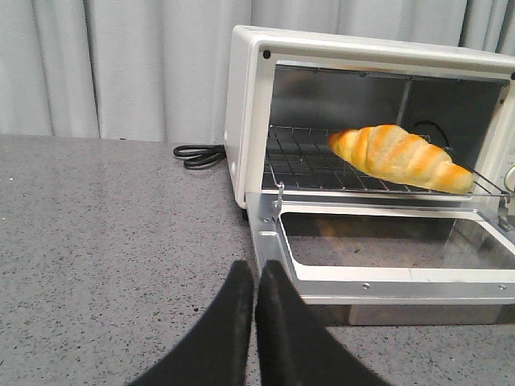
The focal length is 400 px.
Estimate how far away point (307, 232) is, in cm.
45.1
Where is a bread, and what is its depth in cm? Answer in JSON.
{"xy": [392, 154], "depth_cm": 40.0}
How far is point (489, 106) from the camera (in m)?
0.462
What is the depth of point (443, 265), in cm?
41.6
